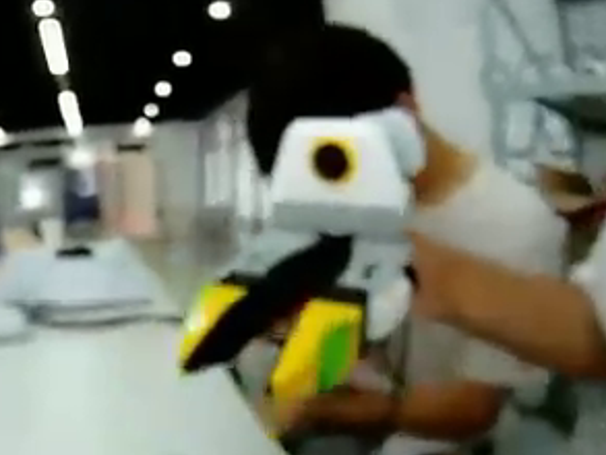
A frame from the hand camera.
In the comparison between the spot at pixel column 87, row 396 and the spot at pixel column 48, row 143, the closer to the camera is the spot at pixel column 87, row 396.
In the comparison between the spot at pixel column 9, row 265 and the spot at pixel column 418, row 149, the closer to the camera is the spot at pixel column 418, row 149.
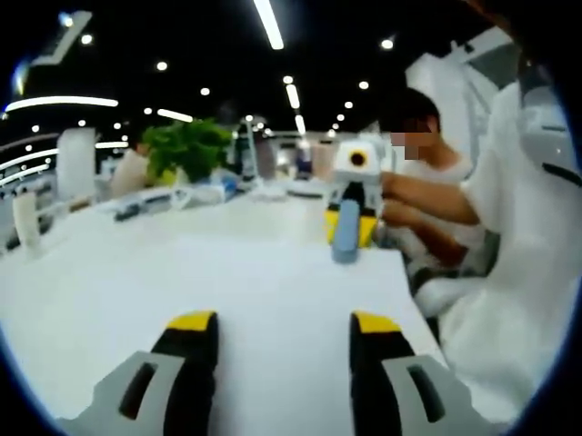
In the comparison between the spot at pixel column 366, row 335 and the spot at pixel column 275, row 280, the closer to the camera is the spot at pixel column 366, row 335.
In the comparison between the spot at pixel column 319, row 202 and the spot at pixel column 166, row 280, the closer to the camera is the spot at pixel column 166, row 280.
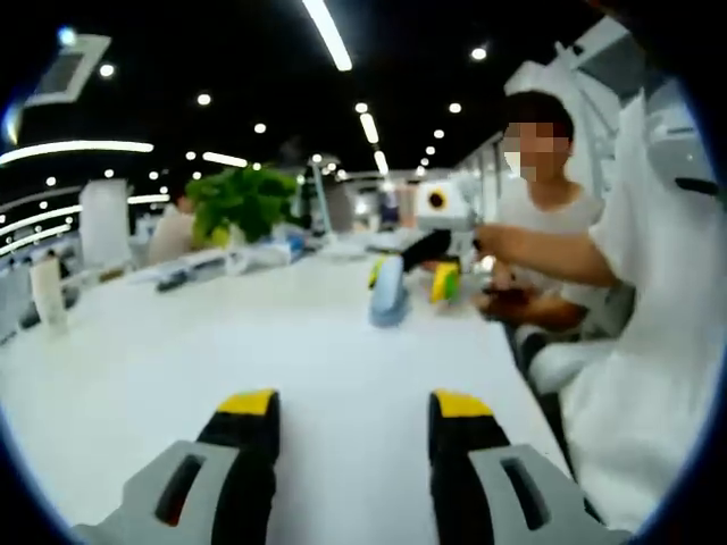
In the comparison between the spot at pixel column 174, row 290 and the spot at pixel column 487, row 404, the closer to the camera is the spot at pixel column 487, row 404.
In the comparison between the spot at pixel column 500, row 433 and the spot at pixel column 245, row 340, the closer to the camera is the spot at pixel column 500, row 433.
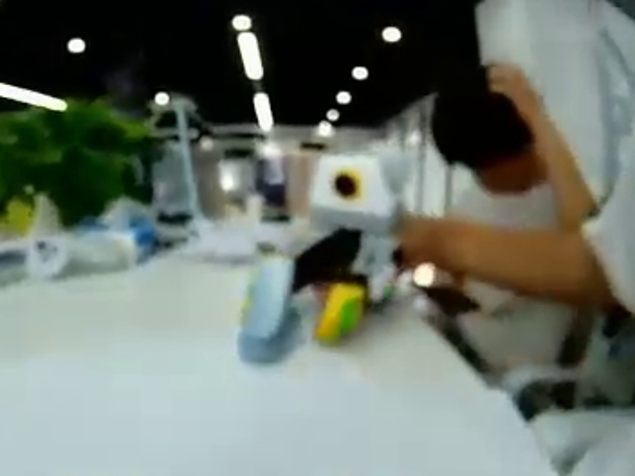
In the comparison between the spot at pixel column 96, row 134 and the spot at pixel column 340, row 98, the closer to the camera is the spot at pixel column 96, row 134.
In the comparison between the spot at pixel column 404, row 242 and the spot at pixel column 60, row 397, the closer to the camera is the spot at pixel column 60, row 397.
